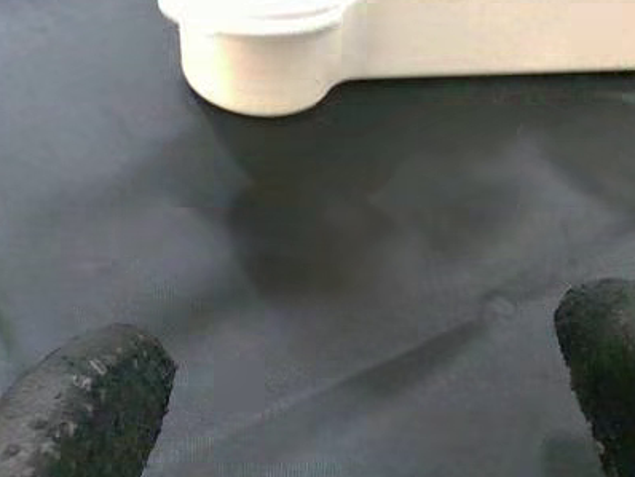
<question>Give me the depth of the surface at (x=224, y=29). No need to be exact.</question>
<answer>198 millimeters</answer>
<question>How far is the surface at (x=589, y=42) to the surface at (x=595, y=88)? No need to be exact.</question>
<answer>20 millimeters</answer>
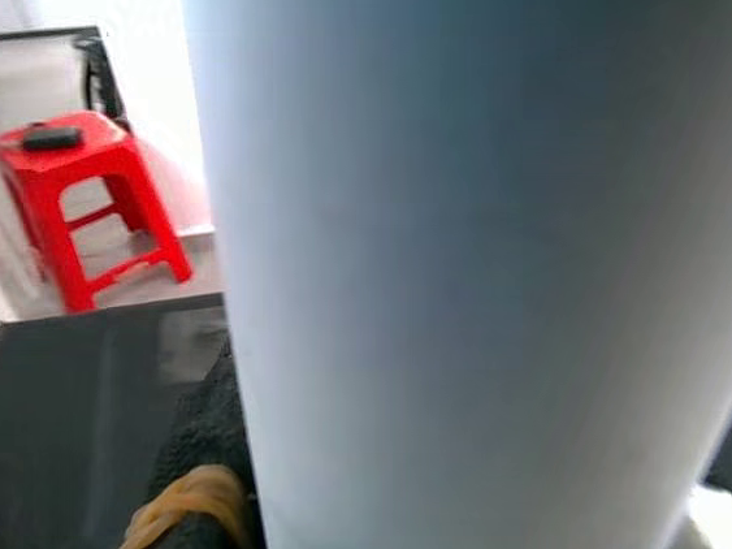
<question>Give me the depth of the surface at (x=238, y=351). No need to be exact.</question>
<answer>63 millimeters</answer>
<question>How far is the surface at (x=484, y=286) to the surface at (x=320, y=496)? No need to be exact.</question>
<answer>34 millimeters</answer>
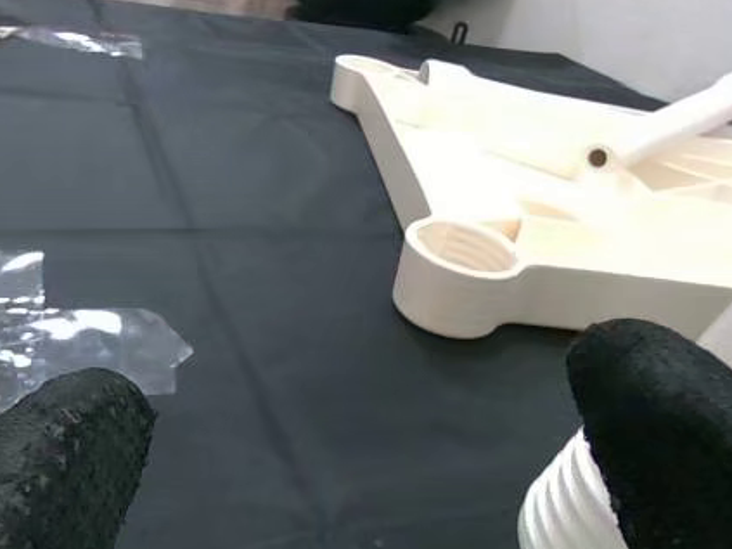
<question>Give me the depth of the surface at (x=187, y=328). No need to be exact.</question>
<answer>313 millimeters</answer>
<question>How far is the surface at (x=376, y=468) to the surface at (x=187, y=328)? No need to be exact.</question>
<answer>109 millimeters</answer>
